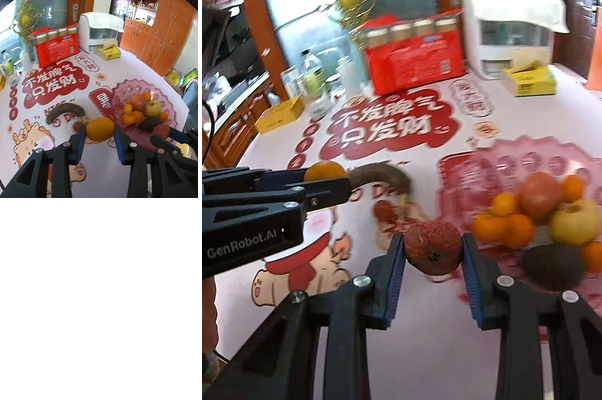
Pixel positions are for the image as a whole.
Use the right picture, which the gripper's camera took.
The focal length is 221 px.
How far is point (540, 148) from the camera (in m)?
0.30
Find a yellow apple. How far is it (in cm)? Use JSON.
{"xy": [574, 221], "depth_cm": 21.3}
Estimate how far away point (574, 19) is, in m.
1.89
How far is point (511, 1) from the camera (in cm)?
40.7
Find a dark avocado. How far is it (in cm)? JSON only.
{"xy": [552, 265], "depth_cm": 19.4}
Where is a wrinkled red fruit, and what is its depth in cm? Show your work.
Location: (432, 248)
Edge pixels: (404, 249), (461, 247)
Size in the image = sqrt((461 - 404)^2 + (249 - 247)^2) = 57 px
Physical size: about 2.9 cm
Depth = focal length * physical size / size in the image = 221 * 2.9 / 57 = 11.2 cm
